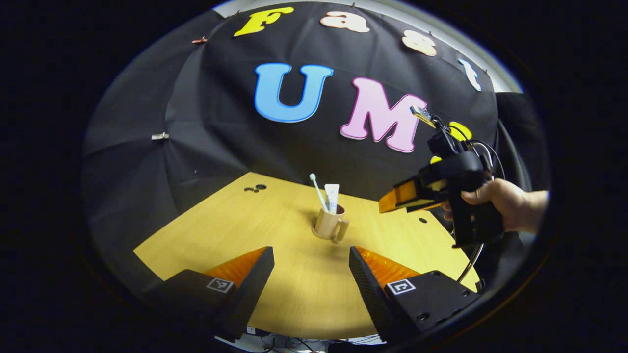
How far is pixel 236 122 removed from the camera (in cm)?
61.8

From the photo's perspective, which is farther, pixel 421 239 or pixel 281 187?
pixel 281 187

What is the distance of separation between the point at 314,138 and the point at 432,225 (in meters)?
0.780

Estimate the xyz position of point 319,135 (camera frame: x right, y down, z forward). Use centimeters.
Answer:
(2.5, -21.1, 63.7)

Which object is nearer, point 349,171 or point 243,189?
point 243,189

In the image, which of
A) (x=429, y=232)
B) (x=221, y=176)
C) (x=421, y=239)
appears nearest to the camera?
(x=421, y=239)

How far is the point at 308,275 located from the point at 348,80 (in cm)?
76.5

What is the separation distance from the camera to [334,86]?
20.88 inches

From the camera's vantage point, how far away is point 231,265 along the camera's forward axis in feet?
0.315

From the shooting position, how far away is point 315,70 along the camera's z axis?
1.644ft

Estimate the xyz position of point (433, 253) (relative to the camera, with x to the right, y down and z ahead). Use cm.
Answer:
(46.1, 32.3, 40.4)

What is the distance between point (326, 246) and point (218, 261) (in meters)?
0.299

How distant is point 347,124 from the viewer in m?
0.599

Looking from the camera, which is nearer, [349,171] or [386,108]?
[386,108]

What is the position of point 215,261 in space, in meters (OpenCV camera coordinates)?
(-0.231, 0.219, 0.267)

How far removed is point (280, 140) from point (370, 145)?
39.3 centimetres

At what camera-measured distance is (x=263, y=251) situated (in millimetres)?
130

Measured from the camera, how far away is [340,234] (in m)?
0.422

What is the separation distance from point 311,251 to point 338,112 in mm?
577

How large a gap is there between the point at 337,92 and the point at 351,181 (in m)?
0.465

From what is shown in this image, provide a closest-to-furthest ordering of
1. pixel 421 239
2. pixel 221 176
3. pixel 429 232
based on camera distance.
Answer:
1. pixel 421 239
2. pixel 429 232
3. pixel 221 176

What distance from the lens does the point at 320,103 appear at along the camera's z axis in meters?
0.565

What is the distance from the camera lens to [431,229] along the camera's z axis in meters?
0.582
